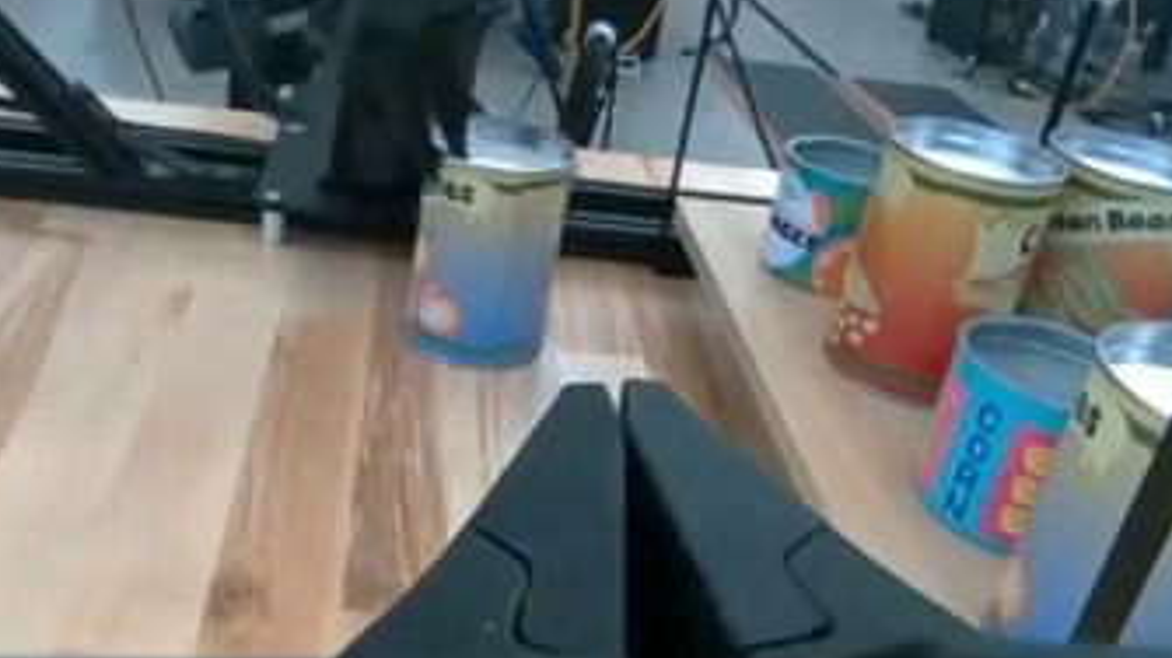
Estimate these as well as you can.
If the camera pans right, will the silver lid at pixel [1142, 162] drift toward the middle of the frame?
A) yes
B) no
A) yes

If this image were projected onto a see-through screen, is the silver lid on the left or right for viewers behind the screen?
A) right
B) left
B) left

